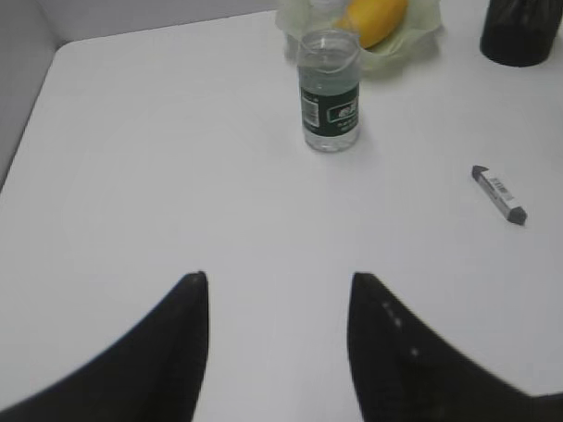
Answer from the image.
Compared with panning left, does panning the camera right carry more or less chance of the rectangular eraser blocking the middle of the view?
more

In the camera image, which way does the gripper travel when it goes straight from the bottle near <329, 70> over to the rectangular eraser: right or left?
right

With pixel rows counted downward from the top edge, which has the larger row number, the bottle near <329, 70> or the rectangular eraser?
the rectangular eraser

